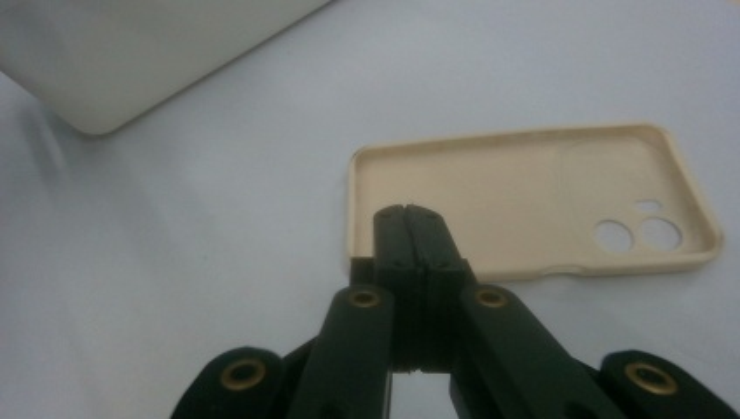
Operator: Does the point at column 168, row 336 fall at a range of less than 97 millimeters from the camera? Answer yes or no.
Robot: no
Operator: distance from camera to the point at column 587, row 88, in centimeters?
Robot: The point at column 587, row 88 sits about 22.9 centimeters away.
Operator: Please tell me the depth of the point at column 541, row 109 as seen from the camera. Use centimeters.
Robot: 22.6 centimeters, roughly.
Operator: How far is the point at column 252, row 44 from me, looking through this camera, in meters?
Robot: It's roughly 0.280 meters from the lens.
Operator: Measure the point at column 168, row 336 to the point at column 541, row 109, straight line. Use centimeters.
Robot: 24.0 centimeters or so.
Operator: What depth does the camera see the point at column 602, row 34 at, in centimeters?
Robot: Approximately 25.0 centimeters.
